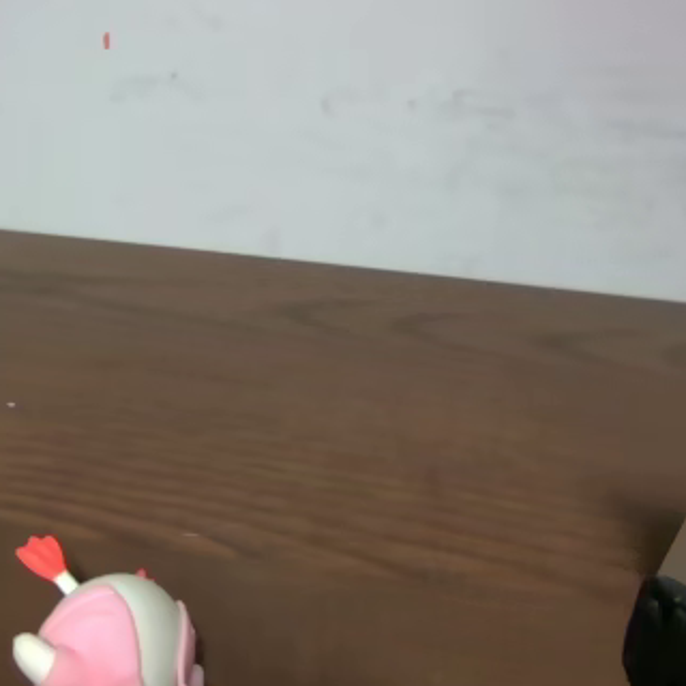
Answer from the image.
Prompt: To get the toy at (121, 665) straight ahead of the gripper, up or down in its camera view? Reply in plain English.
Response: Down in the wrist-cam view.

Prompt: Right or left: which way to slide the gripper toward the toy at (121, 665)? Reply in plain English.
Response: Left, I think.

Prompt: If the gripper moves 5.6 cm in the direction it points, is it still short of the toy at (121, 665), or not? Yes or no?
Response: Yes.

